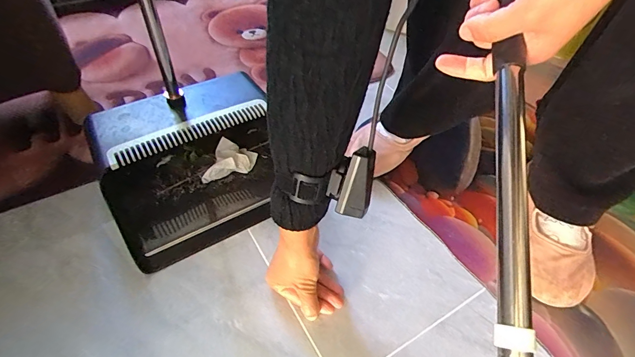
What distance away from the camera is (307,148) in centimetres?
32.2

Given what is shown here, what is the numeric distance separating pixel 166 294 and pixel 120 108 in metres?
0.288

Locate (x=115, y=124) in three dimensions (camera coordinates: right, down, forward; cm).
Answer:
(-29.2, -7.8, 52.4)

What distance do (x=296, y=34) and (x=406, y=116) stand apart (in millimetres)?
323

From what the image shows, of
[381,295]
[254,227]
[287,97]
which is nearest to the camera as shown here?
[287,97]

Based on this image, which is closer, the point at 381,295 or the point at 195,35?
the point at 381,295

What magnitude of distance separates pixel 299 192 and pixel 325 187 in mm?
26

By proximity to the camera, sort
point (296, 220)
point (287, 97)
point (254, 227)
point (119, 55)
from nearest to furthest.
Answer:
point (287, 97)
point (296, 220)
point (254, 227)
point (119, 55)

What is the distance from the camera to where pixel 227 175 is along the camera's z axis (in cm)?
56.5

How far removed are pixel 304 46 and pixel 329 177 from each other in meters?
0.136

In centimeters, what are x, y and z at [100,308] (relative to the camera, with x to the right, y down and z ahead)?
(-26.6, 16.0, 44.5)

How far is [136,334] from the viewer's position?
0.423m

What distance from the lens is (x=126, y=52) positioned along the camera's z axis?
81.9 centimetres

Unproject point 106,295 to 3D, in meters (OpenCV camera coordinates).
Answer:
(-0.265, 0.147, 0.457)

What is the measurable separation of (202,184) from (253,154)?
0.091m

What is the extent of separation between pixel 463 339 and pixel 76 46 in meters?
0.915

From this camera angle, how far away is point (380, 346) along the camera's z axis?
425 millimetres

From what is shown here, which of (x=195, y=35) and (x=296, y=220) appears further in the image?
(x=195, y=35)

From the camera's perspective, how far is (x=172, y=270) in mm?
478

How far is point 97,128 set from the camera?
51.4cm

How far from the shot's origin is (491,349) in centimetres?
41.9

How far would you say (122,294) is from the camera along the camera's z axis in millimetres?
459
